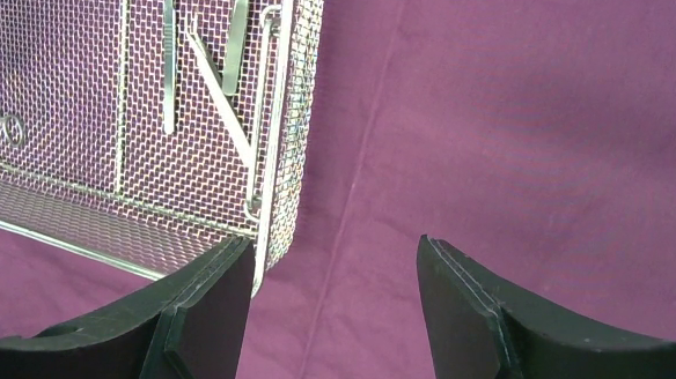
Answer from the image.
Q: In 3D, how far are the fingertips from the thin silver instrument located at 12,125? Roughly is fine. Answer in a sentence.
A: The fingertips are 39 cm from the thin silver instrument located at 12,125.
